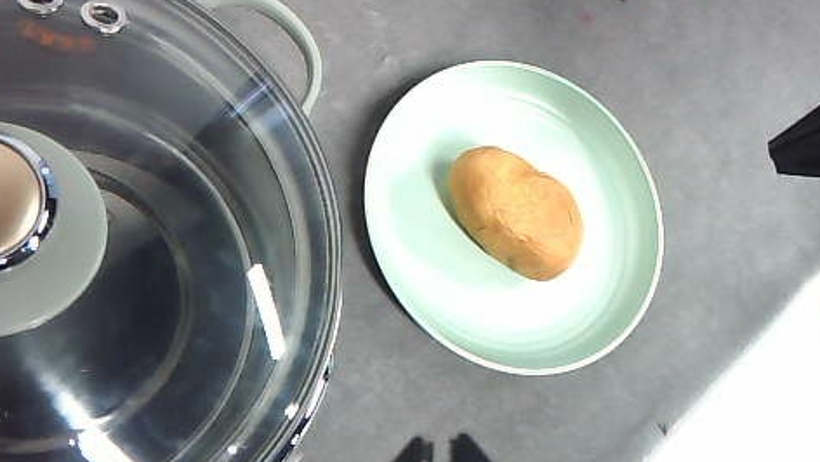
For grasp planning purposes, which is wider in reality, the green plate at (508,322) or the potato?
green plate

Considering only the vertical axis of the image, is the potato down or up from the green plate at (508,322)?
up

